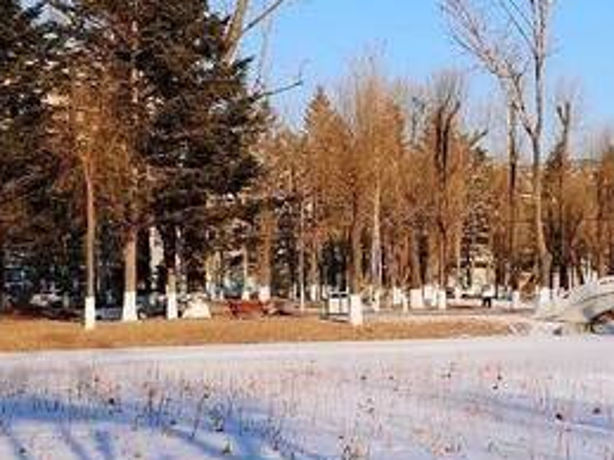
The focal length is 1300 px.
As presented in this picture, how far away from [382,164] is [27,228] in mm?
13858

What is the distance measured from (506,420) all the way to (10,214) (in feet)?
102

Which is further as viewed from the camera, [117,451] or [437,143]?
[437,143]

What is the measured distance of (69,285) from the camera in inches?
2498

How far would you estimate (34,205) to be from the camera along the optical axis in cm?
4472

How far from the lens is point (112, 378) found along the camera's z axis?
777 inches

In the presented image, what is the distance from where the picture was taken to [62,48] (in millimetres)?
45794

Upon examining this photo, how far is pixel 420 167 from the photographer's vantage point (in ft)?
222

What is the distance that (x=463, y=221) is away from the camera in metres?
79.2

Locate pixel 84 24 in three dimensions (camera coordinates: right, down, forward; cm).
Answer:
(-707, -656, 4311)

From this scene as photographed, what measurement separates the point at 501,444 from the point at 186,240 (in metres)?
35.7

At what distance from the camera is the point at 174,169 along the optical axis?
42.4 meters

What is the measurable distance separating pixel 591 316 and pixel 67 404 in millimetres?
27482

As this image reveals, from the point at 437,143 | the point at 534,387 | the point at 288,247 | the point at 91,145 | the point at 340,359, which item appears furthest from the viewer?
the point at 288,247

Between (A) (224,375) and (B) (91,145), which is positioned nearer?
(A) (224,375)

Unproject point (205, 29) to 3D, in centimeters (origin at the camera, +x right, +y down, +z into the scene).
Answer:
(-329, -656, 4355)

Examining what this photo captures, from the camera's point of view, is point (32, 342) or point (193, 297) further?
point (193, 297)

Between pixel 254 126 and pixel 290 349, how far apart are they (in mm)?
16988

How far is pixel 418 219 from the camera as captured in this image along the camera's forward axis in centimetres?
6880

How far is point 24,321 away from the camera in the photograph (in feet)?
133

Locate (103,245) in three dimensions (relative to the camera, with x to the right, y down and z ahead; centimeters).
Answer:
(-844, 67, 5569)

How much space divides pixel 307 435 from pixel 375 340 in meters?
20.4

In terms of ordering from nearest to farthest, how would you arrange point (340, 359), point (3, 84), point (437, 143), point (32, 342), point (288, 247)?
point (340, 359), point (32, 342), point (3, 84), point (437, 143), point (288, 247)
